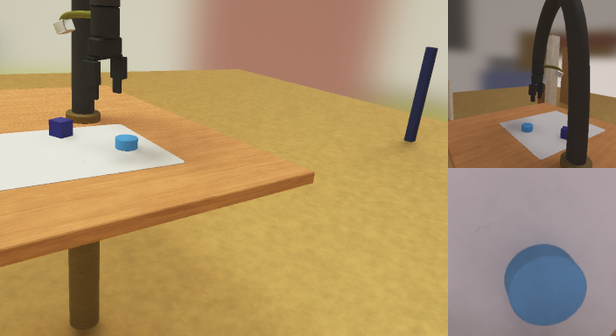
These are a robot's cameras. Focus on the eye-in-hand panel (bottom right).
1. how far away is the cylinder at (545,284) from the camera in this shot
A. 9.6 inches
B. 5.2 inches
A.
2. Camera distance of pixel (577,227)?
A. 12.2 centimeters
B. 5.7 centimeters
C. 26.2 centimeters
C.
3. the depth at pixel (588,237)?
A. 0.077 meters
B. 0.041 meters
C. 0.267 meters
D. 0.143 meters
C.
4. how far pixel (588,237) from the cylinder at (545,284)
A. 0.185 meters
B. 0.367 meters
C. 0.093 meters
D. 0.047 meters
D.
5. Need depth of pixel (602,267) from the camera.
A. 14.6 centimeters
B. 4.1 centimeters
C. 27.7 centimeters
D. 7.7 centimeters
C.
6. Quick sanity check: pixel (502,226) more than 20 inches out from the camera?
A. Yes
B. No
B.
